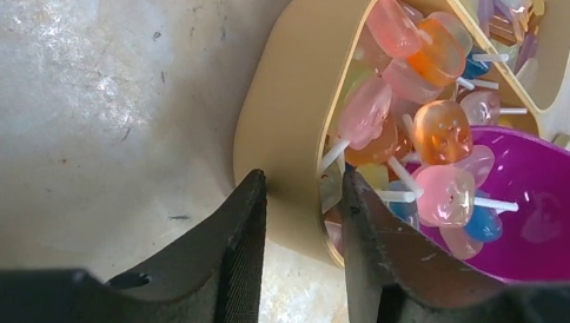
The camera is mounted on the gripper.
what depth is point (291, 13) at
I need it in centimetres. 16.1
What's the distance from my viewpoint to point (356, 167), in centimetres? 15.3
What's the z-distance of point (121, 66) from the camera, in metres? 0.139
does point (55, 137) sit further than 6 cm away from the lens yes
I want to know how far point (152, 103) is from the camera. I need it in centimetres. 14.8
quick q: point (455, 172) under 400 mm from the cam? yes
